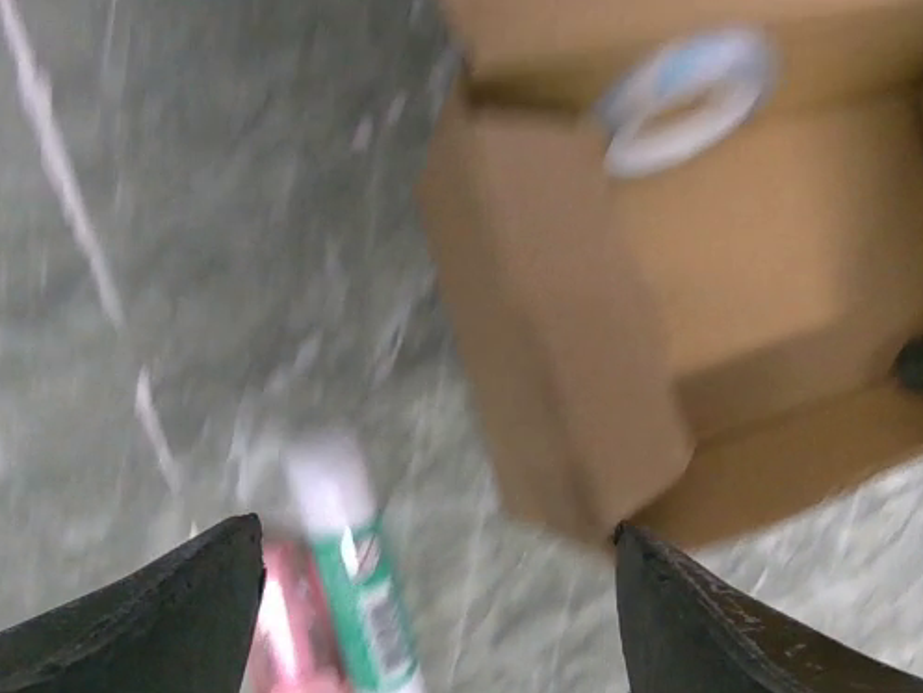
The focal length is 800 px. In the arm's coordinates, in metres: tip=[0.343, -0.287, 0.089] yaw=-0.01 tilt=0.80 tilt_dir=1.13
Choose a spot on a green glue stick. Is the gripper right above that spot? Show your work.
Green glue stick: pixel (325, 469)
Going straight down, the gripper lands at: (356, 474)
Gap right in the picture ≈ -0.008 m
Gap up in the picture ≈ 0.002 m
Picture right, in the arm's axes = (cos(yaw), sin(yaw)) = (cos(-0.01), sin(-0.01)) = (1.000, -0.010)
Picture up, in the arm's axes = (-sin(yaw), cos(yaw)) = (0.010, 1.000)
Move = gap right × picture right + gap up × picture up = -0.008 × (1.000, -0.010) + 0.002 × (0.010, 1.000) = (-0.008, 0.002) m
Goal = tip + move = (0.343, -0.287) + (-0.008, 0.002) = (0.335, -0.285) m
Distance to move = √((-0.008)² + 0.002²) = 0.008 m
Lined up (within 0.02 m)? 0.008 < 0.02, so yes
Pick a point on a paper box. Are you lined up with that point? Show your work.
Paper box: pixel (688, 305)
Going straight down, the gripper lands at: (356, 474)
Gap right in the picture ≈ 0.098 m
Gap up in the picture ≈ 0.042 m
Picture right, in the arm's axes = (cos(yaw), sin(yaw)) = (cos(-0.01), sin(-0.01)) = (1.000, -0.010)
Picture up, in the arm's axes = (-sin(yaw), cos(yaw)) = (0.010, 1.000)
Move = gap right × picture right + gap up × picture up = 0.098 × (1.000, -0.010) + 0.042 × (0.010, 1.000) = (0.098, 0.041) m
Goal = tip + move = (0.343, -0.287) + (0.098, 0.041) = (0.441, -0.246) m
Distance to move = √(0.098² + 0.041²) = 0.106 m
Lined up (within 0.02 m)? 0.106 ≥ 0.02, so no
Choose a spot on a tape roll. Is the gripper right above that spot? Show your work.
Tape roll: pixel (710, 73)
Going straight down, the gripper lands at: (356, 474)
Gap right in the picture ≈ 0.077 m
Gap up in the picture ≈ 0.096 m
Picture right, in the arm's axes = (cos(yaw), sin(yaw)) = (cos(-0.01), sin(-0.01)) = (1.000, -0.010)
Picture up, in the arm's axes = (-sin(yaw), cos(yaw)) = (0.010, 1.000)
Move = gap right × picture right + gap up × picture up = 0.077 × (1.000, -0.010) + 0.096 × (0.010, 1.000) = (0.078, 0.095) m
Goal = tip + move = (0.343, -0.287) + (0.078, 0.095) = (0.421, -0.192) m
Distance to move = √(0.078² + 0.095²) = 0.123 m
Lined up (within 0.02 m)? 0.123 ≥ 0.02, so no
